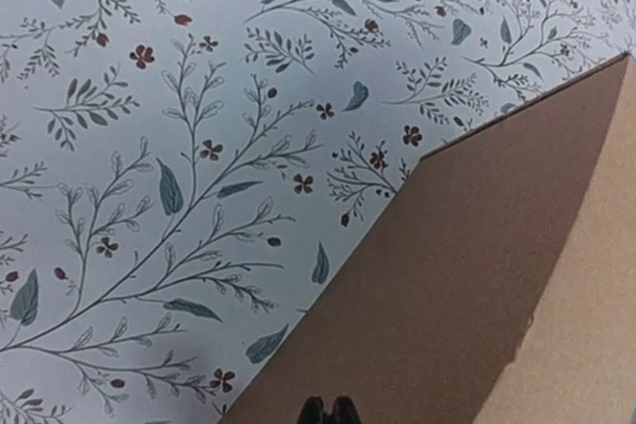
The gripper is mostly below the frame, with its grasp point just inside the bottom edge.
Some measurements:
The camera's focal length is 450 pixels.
- how do i move the hand so it points straight at the cardboard at (x=490, y=323), left/right and up/down
- Right: 4.6cm, up: 0.3cm.
- Please report the distance between the lens and the cardboard at (x=490, y=323).
- 11.6cm.
